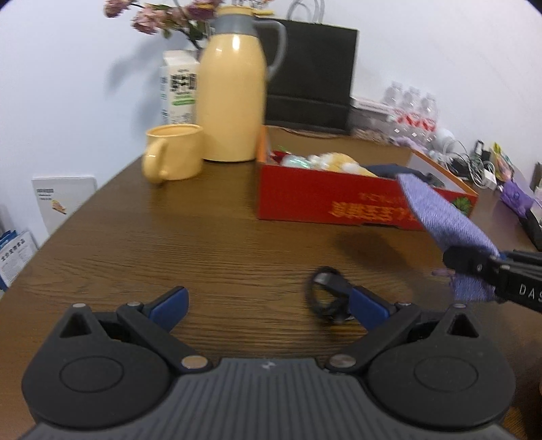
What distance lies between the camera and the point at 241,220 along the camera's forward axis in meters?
0.299

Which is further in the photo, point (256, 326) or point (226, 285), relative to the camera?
point (226, 285)

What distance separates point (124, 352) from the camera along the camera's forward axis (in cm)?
5.6

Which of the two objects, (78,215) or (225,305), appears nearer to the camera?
(225,305)

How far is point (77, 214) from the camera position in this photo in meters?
0.281

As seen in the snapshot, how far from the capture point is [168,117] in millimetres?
491

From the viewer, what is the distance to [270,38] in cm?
46.4

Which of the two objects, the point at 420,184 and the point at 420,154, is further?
the point at 420,154

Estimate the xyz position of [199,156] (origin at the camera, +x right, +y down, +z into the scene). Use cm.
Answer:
(-11.6, -11.4, 39.6)

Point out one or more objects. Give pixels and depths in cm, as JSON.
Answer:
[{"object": "cloth", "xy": [444, 217], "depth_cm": 14.9}, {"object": "milk carton", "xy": [180, 88], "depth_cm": 46.3}, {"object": "black paper bag", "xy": [315, 74], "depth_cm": 50.2}, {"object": "yellow mug", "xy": [173, 152], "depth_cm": 35.5}, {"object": "yellow thermos jug", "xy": [232, 91], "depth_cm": 39.4}, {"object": "box", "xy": [325, 203], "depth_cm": 28.6}]

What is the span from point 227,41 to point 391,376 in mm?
485

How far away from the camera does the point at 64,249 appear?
0.717 ft

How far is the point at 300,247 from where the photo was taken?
0.866 feet

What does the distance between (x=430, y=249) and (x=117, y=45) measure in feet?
3.006

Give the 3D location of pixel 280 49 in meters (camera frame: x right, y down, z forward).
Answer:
(0.020, -0.316, 0.373)

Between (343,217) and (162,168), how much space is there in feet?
0.905

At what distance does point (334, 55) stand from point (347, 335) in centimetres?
56.5

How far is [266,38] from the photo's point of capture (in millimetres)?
464
